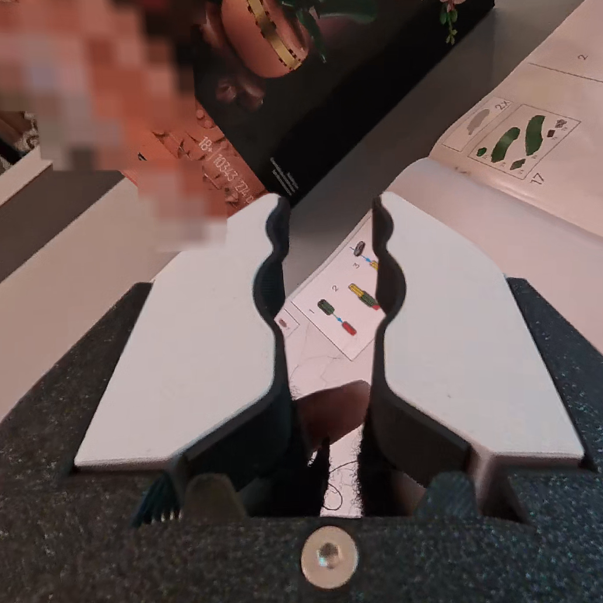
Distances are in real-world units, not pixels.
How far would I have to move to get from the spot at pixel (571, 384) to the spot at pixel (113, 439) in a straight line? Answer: Around 6.8 cm.
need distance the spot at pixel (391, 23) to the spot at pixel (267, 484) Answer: Around 27.9 cm.
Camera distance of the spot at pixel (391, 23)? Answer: Around 28.2 cm.
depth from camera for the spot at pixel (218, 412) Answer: Around 7.3 cm.
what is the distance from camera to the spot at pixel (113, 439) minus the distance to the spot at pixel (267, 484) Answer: Around -15.5 cm.
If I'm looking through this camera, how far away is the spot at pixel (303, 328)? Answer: Around 27.4 cm.
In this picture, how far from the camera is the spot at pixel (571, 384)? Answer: Around 7.2 cm.
